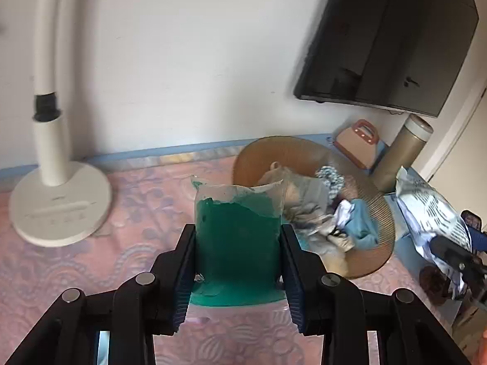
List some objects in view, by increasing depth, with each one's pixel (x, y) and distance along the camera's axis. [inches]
brown bowl: [304, 157], 17.1 in
brown thermos bottle: [414, 133], 17.2 in
brown handbag-shaped box: [359, 142], 23.2 in

